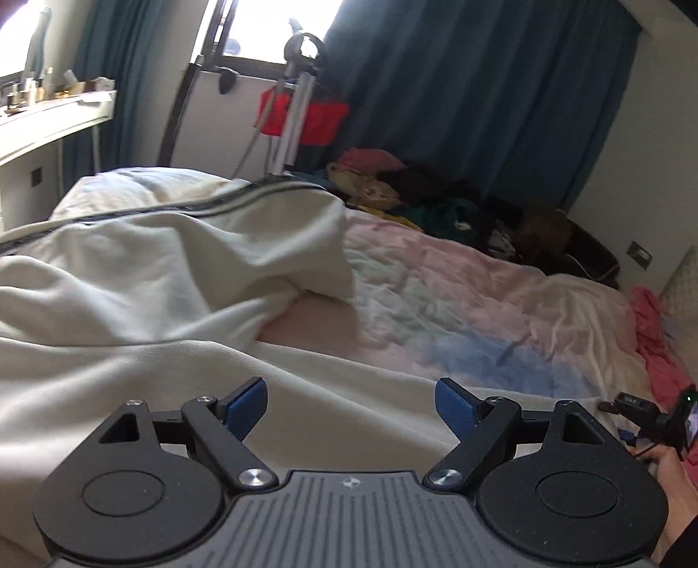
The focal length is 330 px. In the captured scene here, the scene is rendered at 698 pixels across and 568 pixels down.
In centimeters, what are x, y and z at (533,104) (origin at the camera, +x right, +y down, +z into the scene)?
(100.0, -111.0, 134.8)

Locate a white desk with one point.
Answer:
(47, 127)

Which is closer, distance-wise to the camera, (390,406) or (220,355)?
(220,355)

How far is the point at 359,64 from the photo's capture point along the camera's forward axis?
1.226 m

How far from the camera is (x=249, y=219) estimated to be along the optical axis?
1.346ft

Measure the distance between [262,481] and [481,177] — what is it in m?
1.864

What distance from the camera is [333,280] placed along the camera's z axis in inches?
17.01

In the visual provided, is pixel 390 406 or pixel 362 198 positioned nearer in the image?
pixel 390 406

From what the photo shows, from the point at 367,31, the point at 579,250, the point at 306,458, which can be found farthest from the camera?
the point at 579,250

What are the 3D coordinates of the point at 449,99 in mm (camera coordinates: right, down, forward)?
(486, -1036, 1356)

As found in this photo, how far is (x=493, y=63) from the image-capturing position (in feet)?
4.015

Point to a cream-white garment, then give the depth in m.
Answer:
[144, 279], 0.291 m

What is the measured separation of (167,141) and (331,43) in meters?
0.930

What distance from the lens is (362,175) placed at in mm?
1342

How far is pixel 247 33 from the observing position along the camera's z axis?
1.233m

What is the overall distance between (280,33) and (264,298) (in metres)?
1.717

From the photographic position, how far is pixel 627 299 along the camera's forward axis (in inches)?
29.95

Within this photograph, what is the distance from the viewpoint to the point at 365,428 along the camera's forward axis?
0.847 ft

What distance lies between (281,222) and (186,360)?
23.3cm
